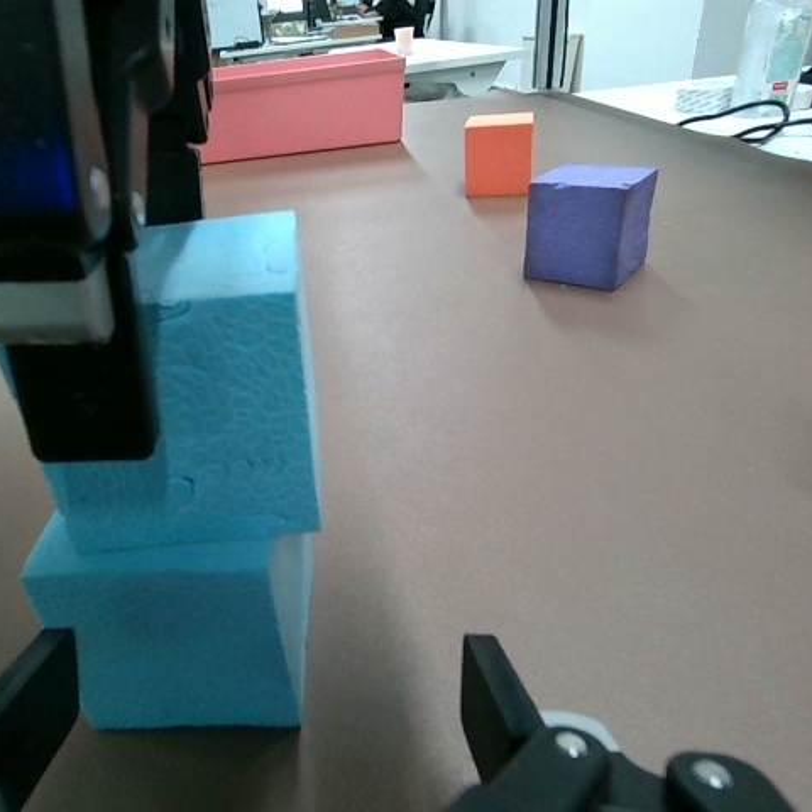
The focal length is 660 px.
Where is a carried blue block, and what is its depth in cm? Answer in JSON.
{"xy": [230, 474], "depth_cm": 14.1}
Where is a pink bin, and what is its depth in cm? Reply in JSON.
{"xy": [332, 100], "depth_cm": 85.3}
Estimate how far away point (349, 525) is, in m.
0.244
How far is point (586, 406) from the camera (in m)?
0.296
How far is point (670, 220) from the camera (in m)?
0.508
